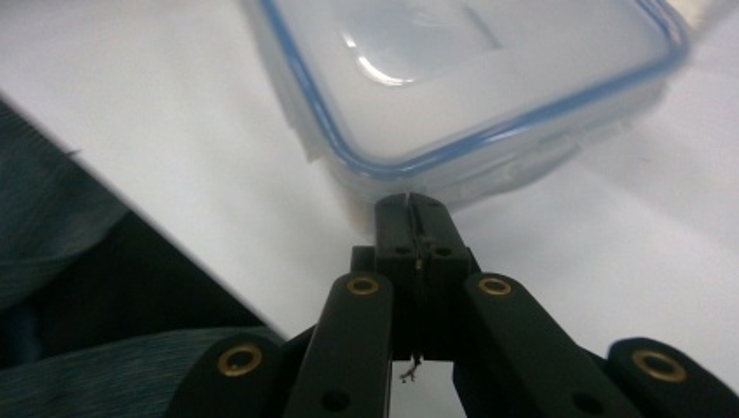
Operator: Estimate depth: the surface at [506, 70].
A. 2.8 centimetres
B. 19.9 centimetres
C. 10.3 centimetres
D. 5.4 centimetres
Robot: B
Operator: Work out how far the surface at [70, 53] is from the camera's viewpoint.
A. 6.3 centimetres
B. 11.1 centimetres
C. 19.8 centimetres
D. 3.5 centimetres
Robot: C
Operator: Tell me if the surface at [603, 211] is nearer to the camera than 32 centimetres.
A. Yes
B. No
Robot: A
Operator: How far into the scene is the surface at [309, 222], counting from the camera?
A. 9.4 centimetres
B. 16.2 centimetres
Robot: B
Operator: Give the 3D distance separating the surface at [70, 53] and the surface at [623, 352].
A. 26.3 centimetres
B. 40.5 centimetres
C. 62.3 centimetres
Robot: A
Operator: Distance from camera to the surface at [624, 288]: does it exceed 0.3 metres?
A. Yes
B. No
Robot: B
